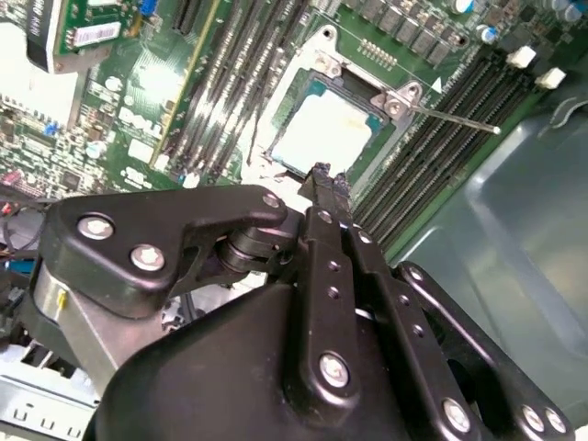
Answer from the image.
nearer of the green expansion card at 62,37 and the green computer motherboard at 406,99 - The green expansion card.
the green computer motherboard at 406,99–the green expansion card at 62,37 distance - 6.4 inches.
